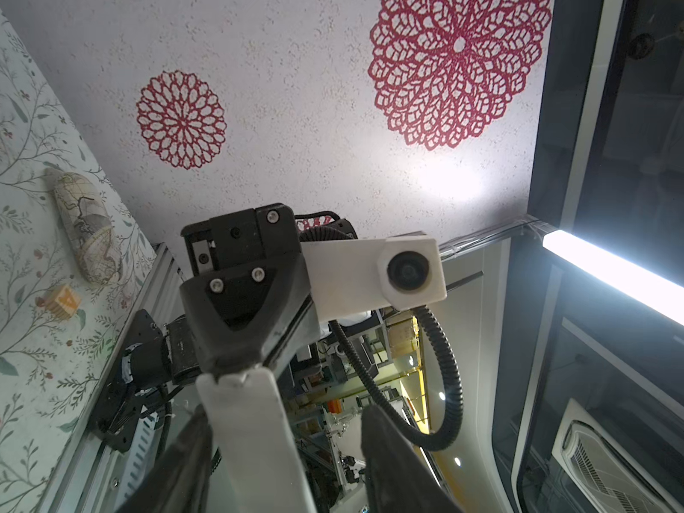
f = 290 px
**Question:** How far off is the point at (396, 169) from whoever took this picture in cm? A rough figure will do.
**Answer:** 72 centimeters

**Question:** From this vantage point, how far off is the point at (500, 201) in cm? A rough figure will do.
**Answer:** 86 centimeters

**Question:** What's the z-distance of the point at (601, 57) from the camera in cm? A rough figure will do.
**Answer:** 135 centimeters

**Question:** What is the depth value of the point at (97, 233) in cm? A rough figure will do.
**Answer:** 35 centimeters

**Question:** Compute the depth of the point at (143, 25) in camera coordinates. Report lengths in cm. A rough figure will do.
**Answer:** 44 centimeters

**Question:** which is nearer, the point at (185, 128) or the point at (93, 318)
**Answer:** the point at (93, 318)

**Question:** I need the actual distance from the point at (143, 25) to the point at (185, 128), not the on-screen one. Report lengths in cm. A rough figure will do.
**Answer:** 16 centimeters

